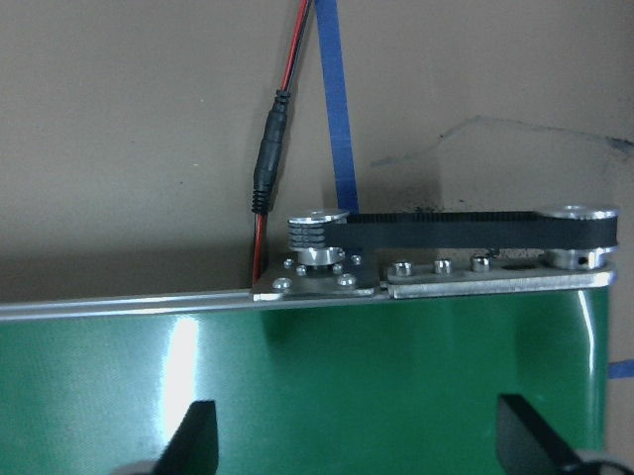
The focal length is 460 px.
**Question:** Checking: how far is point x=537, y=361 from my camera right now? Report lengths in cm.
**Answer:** About 16.6cm.

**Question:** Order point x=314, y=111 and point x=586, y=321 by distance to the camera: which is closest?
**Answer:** Point x=586, y=321.

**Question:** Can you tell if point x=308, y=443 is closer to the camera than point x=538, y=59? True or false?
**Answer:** True.

